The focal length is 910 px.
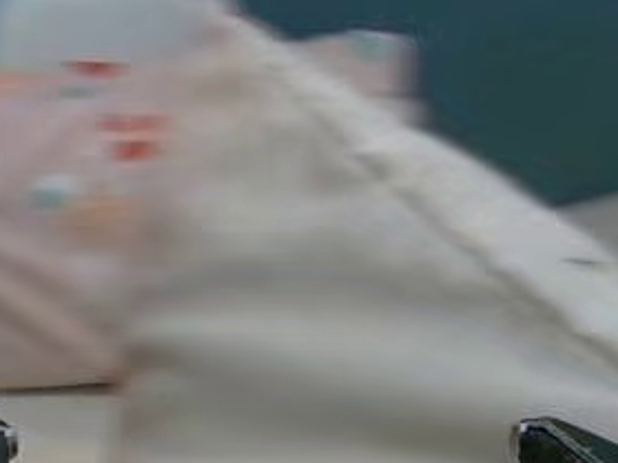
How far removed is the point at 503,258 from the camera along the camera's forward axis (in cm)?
18.1

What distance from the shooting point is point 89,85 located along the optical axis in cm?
90.2

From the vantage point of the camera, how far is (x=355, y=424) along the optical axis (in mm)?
171

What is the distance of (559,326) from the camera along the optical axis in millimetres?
161

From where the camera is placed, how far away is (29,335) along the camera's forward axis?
87.3 centimetres

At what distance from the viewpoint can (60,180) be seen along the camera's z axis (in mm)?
862

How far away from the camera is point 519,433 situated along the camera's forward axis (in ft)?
0.462

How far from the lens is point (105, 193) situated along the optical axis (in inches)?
34.29

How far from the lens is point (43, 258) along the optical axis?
2.826ft
